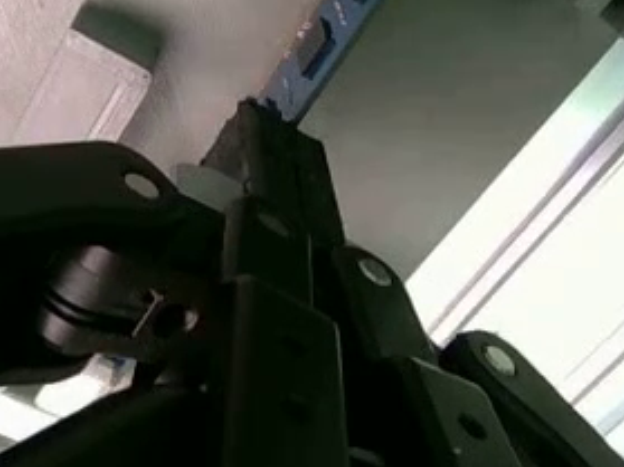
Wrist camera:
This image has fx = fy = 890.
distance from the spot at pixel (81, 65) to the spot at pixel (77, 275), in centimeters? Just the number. 6.6
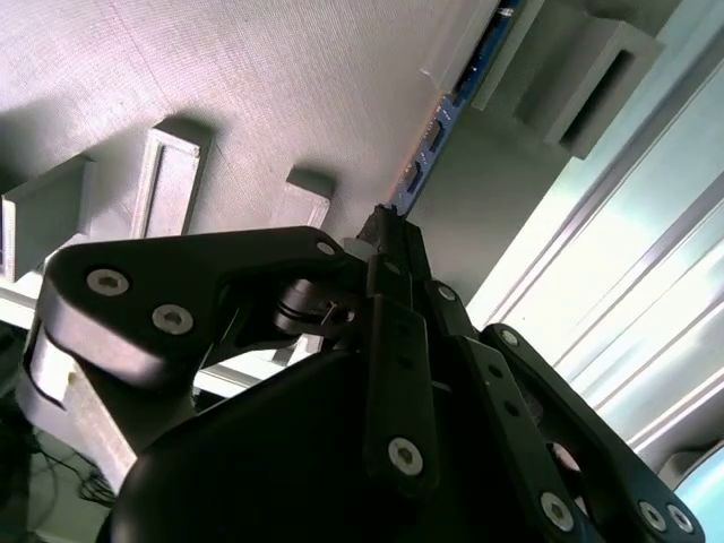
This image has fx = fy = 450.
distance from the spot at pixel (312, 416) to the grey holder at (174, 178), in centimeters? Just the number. 11.6
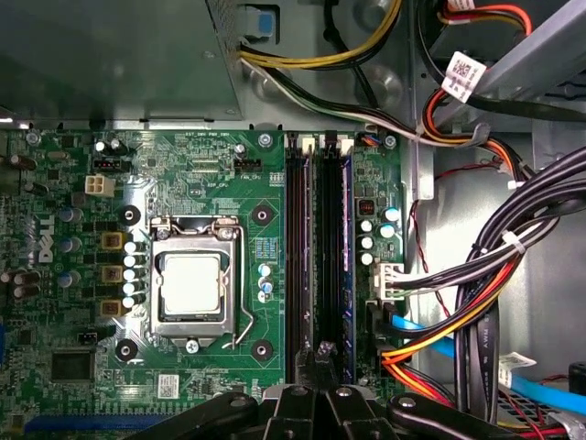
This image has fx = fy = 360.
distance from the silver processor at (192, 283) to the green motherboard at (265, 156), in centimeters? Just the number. 8.3
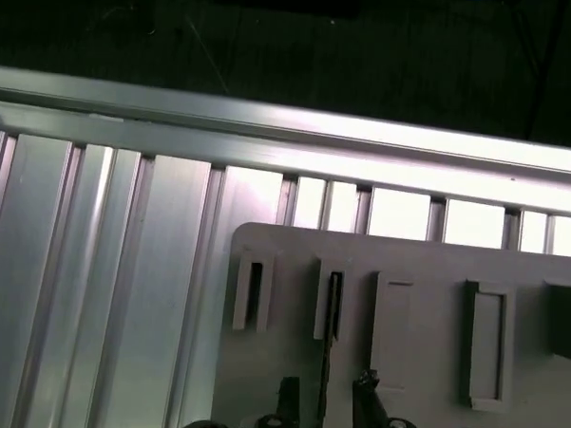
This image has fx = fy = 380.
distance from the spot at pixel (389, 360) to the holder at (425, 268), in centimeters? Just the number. 4.9
